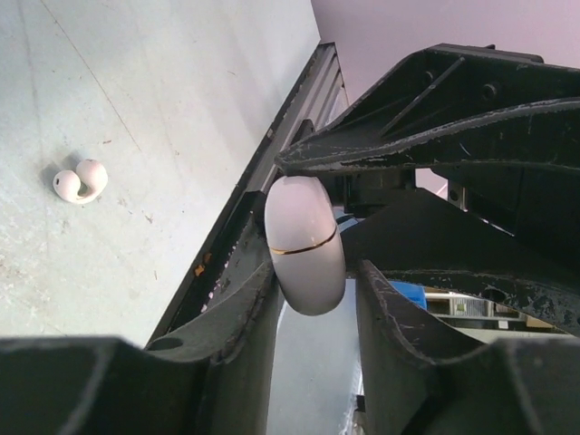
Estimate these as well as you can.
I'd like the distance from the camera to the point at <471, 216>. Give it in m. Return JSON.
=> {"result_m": 0.168}
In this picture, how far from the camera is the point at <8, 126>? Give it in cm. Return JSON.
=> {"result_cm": 19.9}
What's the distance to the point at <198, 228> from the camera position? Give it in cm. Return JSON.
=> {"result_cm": 32.9}
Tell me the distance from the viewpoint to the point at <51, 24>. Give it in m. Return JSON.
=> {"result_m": 0.219}
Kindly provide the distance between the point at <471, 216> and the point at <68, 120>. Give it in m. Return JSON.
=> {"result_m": 0.219}
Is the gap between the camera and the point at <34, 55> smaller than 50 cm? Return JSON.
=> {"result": true}
